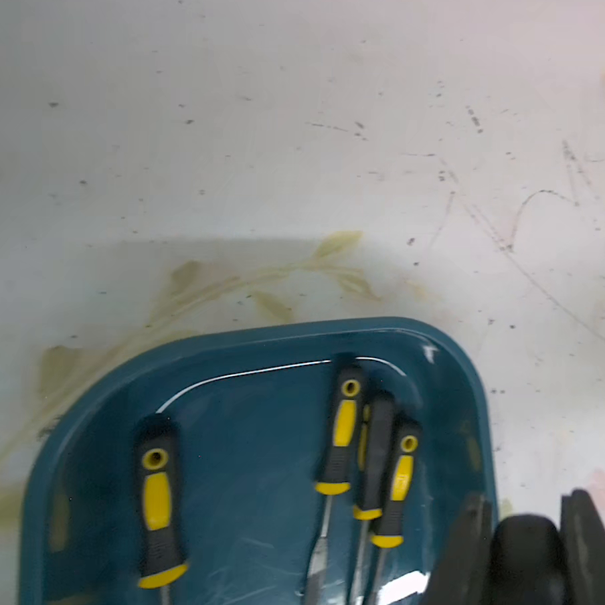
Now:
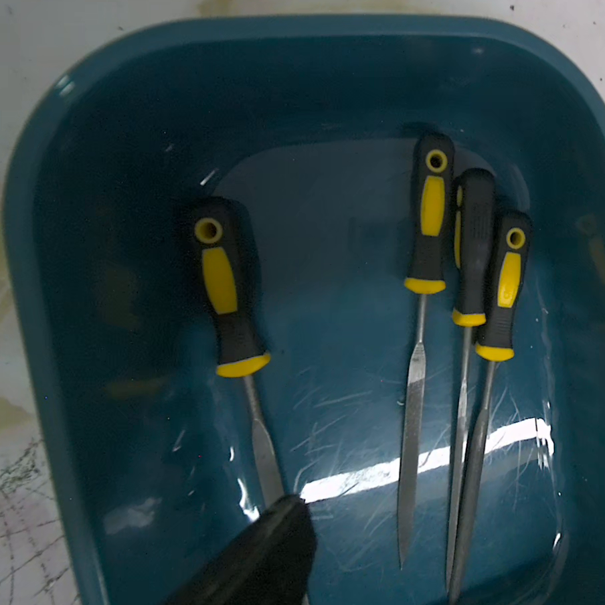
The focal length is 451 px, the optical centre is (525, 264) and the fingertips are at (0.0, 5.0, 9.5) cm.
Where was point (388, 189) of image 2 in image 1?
[310, 406]
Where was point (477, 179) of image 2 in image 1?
[381, 401]
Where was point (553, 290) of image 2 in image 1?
[436, 480]
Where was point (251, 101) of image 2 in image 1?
[214, 358]
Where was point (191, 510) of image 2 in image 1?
out of view
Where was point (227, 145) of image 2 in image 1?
[183, 379]
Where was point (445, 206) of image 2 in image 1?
[355, 421]
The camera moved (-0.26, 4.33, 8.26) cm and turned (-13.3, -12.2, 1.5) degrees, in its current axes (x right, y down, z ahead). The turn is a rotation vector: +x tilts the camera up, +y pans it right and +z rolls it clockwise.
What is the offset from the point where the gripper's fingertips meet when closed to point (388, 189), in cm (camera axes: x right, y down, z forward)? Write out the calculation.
Match in image 1: (310, 406)
Lens distortion: small, but non-square pixels can throw off triangulation
Depth ~ 19.0 cm
Right of the camera ~ -5.8 cm
Down from the camera ~ -2.9 cm
From the fingertips = (right, down, depth) - fingertips = (-5.8, -2.9, 19.0) - (0.0, 5.0, 9.5) = (-5.8, -7.9, 9.5) cm
Between the fingers? no
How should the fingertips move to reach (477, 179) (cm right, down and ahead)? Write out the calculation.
Match in image 1: (381, 401)
Lens distortion: small, but non-square pixels can throw off triangulation
Depth ~ 18.3 cm
Right of the camera ~ -2.0 cm
Down from the camera ~ -3.2 cm
From the fingertips = (right, down, depth) - fingertips = (-2.0, -3.2, 18.3) - (0.0, 5.0, 9.5) = (-2.0, -8.2, 8.8) cm
Between the fingers? no
